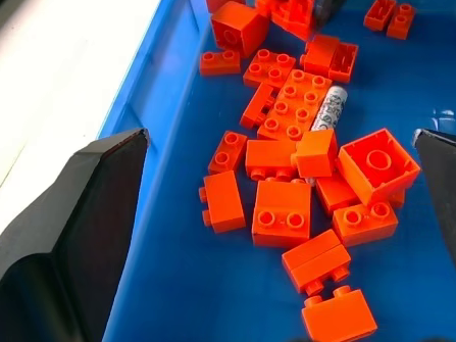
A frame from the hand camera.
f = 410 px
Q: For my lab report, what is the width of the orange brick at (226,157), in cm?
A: 1.7 cm
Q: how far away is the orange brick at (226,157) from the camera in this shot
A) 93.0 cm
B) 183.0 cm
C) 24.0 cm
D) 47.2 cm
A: C)
